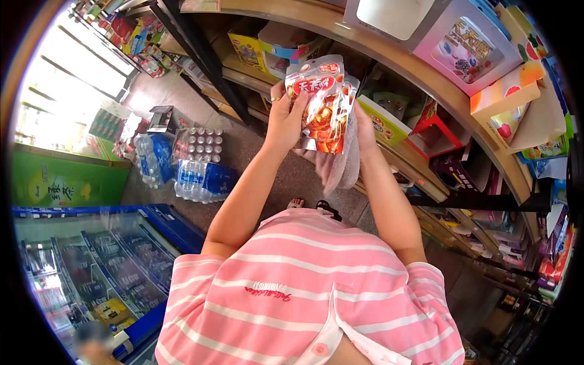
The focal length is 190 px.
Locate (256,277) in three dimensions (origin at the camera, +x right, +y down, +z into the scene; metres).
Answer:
(-0.046, 0.108, 0.186)

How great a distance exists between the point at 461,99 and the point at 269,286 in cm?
33.4

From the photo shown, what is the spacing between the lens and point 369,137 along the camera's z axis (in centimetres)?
27.9

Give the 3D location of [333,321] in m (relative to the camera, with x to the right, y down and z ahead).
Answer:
(0.032, 0.129, 0.133)

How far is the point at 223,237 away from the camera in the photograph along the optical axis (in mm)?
295

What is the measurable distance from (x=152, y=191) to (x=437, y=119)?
192.3cm

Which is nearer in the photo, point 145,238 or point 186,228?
point 145,238

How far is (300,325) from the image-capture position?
132 millimetres

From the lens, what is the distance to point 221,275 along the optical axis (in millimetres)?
187

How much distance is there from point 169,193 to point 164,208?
240 mm

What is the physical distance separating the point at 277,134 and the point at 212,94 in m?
1.064

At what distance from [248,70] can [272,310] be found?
596 mm

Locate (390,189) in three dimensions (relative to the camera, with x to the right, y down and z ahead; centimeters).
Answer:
(15.9, 1.5, 29.2)

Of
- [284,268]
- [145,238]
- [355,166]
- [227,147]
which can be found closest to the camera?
[284,268]

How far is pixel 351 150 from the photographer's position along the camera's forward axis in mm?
287

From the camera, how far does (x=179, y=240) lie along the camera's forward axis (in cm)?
101.2

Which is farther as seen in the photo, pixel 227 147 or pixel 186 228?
pixel 227 147

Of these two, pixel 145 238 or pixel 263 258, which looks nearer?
pixel 263 258

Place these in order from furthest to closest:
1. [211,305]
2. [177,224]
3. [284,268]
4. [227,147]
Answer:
[227,147], [177,224], [284,268], [211,305]

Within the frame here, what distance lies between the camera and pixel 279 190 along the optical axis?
129.8 cm

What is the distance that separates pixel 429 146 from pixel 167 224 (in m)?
1.458

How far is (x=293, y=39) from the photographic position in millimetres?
458

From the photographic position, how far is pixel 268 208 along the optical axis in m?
1.306
